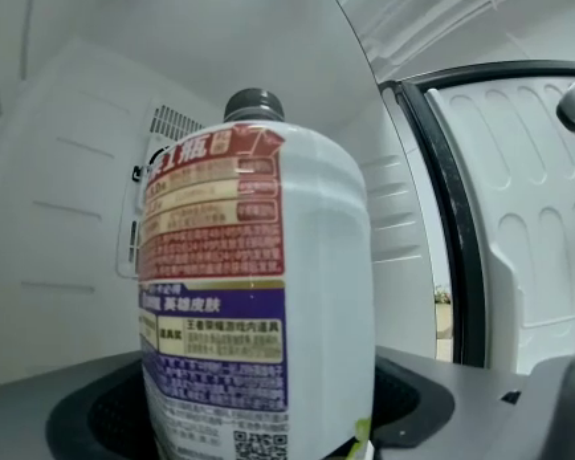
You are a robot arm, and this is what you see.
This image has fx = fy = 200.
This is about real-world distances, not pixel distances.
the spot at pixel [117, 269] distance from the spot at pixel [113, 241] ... 2 cm
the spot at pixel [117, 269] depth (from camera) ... 13 cm
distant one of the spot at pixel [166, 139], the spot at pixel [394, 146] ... The spot at pixel [394, 146]
